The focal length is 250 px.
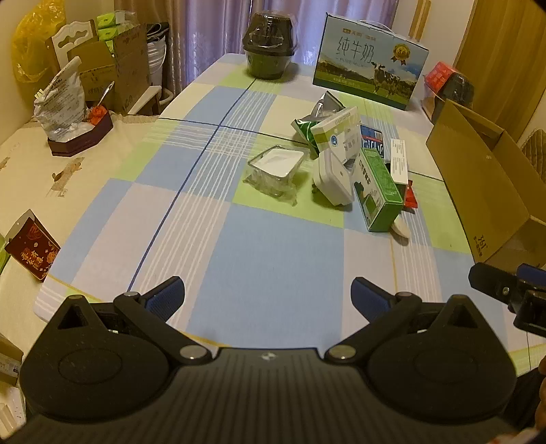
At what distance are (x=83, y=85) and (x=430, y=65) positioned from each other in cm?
144.8

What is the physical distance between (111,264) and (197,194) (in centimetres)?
14.2

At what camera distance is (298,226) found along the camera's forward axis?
1.019 feet

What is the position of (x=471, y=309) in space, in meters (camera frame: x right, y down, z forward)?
(0.073, 0.033, 0.066)

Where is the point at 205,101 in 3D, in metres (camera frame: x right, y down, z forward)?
(-0.131, -0.242, 0.483)

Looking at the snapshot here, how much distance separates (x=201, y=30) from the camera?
1238mm

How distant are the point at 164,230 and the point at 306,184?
20.3cm

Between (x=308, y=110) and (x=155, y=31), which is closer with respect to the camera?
(x=308, y=110)

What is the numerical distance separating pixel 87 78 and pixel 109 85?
129mm

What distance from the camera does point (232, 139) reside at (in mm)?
409

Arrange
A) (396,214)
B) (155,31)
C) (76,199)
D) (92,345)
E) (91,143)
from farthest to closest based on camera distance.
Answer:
(155,31), (91,143), (76,199), (396,214), (92,345)

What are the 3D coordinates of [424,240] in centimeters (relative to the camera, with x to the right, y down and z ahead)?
(22.5, 3.3, 32.0)

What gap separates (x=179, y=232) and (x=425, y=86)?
0.773 m

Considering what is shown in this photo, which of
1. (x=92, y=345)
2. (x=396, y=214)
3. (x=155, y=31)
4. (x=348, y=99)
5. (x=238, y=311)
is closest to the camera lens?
(x=92, y=345)

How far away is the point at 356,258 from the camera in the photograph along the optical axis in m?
0.290

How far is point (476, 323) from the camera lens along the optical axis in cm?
5.8

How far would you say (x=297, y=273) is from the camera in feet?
0.885

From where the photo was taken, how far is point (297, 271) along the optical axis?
0.271 meters

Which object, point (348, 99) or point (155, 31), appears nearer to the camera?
point (348, 99)

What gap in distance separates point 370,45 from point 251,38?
286 mm

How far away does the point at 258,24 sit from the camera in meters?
0.466

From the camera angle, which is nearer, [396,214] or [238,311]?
[238,311]

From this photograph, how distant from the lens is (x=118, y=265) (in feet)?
0.804
